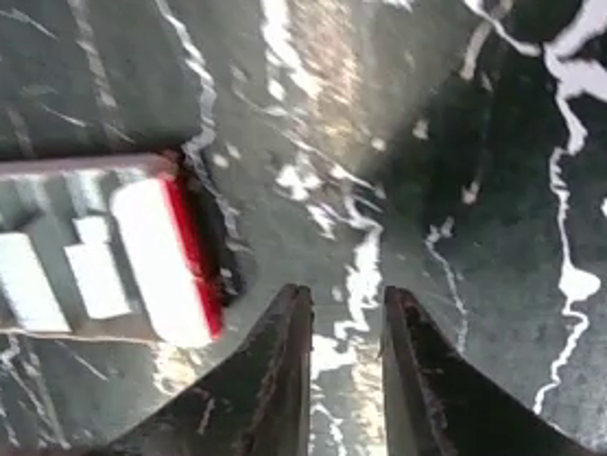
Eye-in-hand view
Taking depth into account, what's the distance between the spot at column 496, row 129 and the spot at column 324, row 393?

75 millimetres.

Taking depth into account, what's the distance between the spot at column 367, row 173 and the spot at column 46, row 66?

65 millimetres.

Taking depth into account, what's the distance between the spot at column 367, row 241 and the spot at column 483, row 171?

27 millimetres.

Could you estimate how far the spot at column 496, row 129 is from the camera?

140 millimetres.

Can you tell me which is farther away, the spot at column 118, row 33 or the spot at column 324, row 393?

The spot at column 324, row 393.

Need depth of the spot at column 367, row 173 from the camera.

154 millimetres.

